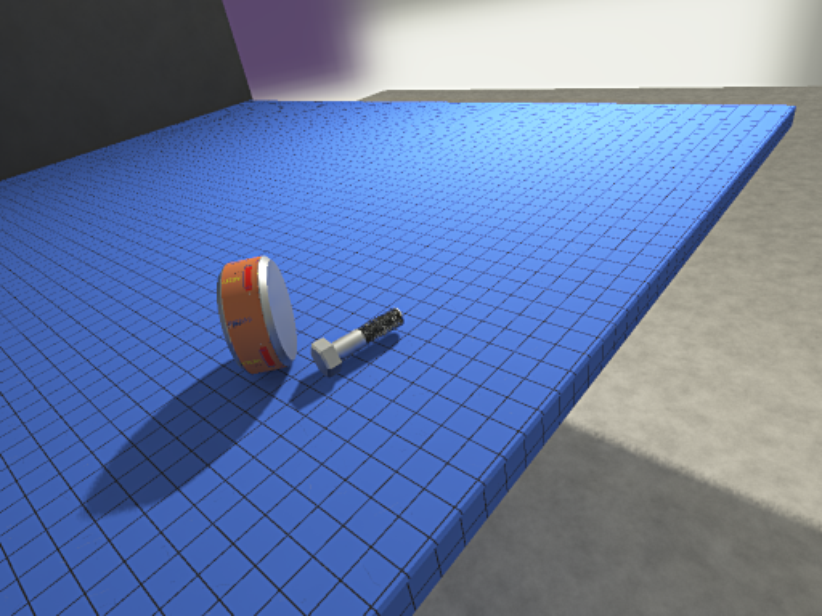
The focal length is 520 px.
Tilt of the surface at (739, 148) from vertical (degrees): 90
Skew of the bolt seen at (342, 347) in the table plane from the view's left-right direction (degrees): 39
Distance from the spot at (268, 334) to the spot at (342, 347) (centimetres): 6
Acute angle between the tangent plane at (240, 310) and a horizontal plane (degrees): 52
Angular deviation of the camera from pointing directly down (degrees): 58
